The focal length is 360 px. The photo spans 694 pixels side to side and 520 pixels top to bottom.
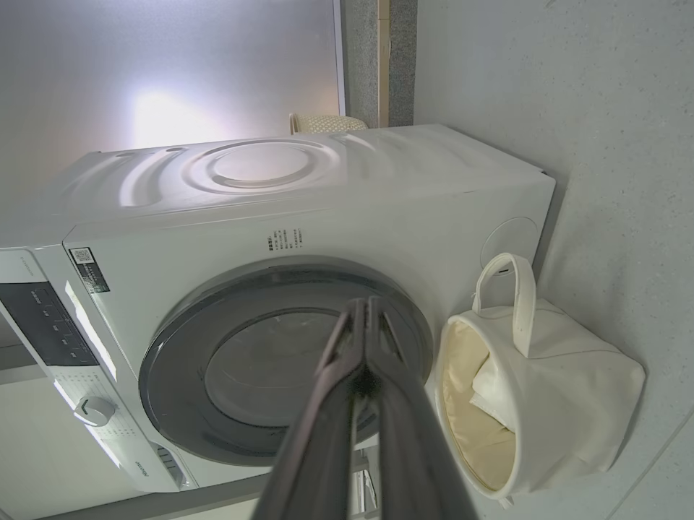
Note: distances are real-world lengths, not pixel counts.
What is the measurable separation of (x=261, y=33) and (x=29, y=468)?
211.2cm

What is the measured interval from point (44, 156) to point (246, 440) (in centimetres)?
115.4

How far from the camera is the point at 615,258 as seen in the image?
0.504 metres

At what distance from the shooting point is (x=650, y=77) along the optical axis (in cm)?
41.7

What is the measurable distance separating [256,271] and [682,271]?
54.4cm

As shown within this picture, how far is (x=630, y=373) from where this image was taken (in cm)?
47.0

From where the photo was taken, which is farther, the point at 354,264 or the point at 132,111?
the point at 132,111

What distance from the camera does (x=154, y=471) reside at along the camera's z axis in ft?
2.315

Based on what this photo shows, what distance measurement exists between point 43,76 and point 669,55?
59.20 inches

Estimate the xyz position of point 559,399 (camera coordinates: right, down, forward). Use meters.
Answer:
(0.282, 0.186, 0.458)

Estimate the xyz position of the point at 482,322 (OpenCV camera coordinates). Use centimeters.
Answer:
(20.7, 9.7, 54.1)

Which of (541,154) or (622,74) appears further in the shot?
(541,154)

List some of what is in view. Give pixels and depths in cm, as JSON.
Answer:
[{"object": "door", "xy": [174, 376], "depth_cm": 55.1}]

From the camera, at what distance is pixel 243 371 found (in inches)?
24.72

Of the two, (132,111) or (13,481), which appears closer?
(132,111)

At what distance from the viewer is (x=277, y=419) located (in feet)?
2.295

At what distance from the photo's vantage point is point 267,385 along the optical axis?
2.205 feet

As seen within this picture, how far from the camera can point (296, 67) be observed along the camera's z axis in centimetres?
124.5
